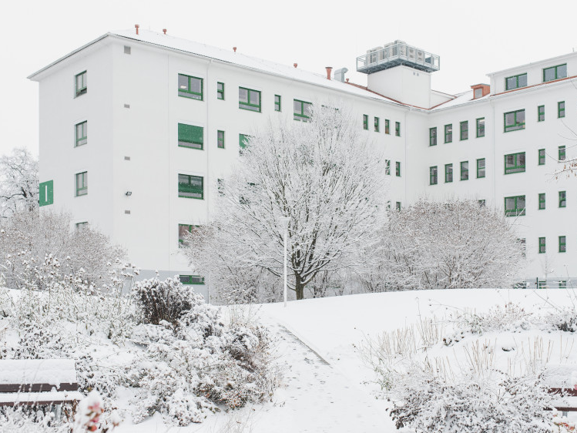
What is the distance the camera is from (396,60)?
168 feet

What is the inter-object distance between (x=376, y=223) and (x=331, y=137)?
13.1ft

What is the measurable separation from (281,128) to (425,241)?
746 cm

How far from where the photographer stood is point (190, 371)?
10.8 metres

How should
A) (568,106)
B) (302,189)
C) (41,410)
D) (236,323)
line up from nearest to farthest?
(41,410), (236,323), (302,189), (568,106)

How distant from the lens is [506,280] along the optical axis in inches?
1196

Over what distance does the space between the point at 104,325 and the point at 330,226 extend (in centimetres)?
1574

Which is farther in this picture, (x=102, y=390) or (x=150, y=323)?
(x=150, y=323)

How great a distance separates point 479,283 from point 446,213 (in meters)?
3.43

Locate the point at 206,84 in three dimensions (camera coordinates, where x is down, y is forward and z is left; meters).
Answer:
(-6.89, 38.62, 4.25)

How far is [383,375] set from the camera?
11782mm

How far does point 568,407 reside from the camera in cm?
822

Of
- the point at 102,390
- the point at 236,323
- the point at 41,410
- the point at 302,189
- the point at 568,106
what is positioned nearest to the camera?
the point at 41,410

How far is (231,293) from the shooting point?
2981 centimetres

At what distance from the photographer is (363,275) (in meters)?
32.0

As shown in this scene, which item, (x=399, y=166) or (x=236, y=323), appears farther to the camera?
(x=399, y=166)

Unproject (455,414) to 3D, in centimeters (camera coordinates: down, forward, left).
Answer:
(235, 878, -199)

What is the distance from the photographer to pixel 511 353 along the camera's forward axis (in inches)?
462

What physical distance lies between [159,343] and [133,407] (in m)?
1.78

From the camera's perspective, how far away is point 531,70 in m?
45.6

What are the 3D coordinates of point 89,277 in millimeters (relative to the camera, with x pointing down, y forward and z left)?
(2271, 27762, 7375)

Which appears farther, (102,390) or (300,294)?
(300,294)

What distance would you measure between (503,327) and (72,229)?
28178 mm
